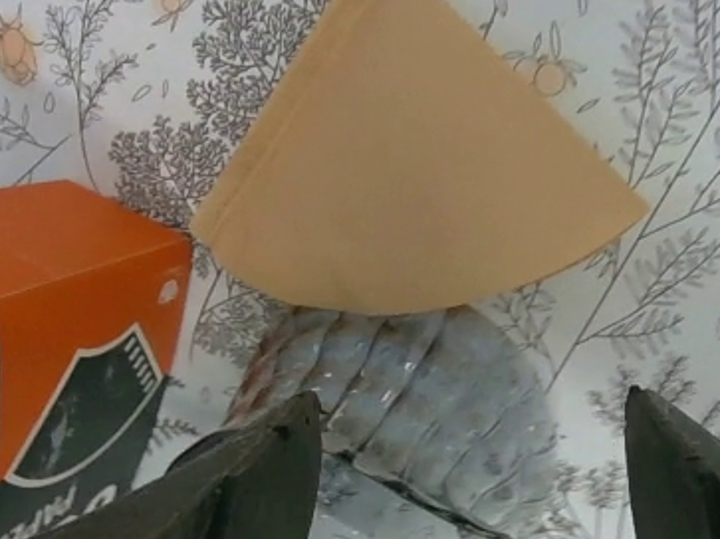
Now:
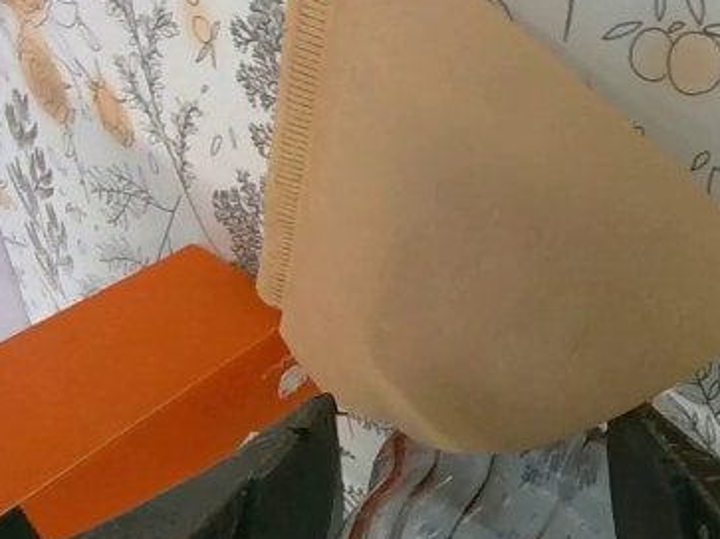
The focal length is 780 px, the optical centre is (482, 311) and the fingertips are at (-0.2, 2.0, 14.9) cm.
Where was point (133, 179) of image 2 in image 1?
[11, 115]
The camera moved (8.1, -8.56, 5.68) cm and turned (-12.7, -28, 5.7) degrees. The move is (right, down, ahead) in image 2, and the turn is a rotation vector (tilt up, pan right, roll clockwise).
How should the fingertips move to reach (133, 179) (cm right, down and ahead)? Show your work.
Match in image 1: (11, 115)
Lens distortion: small
Corrected for the turn = (11, 115) rotated by (12.7, 28, -5.7) degrees = (401, -11)
Parallax in x = 401 - 133 = 268 px
Pixels from centre = 401 - 482 = -81 px
Depth = (focal length * move right - pixels from centre * move ahead) / parallax = (780 * 8.1 - (-81) * 5.68) / 268 = (6318 - (-460.08)) / 268 = 6778.08 / 268 = 25.3 cm
Right of the camera = (x - centre x) * depth / focal length = (133 - 482) * 25.3 / 780 = -11.3 cm
Down from the camera = (y - centre y) * depth / focal length = (179 - 311) * 25.3 / 780 = -4.3 cm
From the fingertips = (right, down, depth) - fingertips = (-11.3, -4.3, 25.3) - (-0.2, 2.0, 14.9) = (-11.1, -6.3, 10.4) cm
Between the fingers? no
